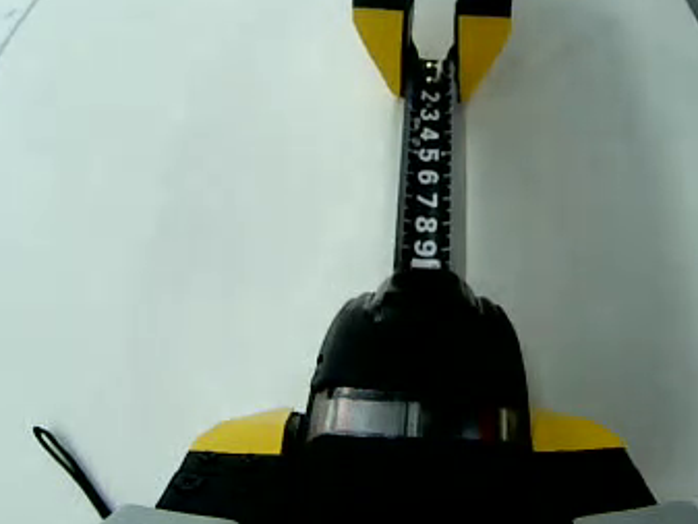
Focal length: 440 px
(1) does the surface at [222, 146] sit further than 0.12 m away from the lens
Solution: Yes.
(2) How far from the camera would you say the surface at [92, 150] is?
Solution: 0.214 m.
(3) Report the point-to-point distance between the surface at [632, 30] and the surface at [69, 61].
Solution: 0.384 m.
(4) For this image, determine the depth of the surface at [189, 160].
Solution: 0.200 m.
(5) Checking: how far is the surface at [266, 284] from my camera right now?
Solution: 0.173 m.
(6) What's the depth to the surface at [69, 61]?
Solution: 0.252 m.
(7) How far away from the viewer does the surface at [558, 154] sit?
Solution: 0.173 m.
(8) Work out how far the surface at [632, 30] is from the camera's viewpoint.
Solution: 0.194 m.
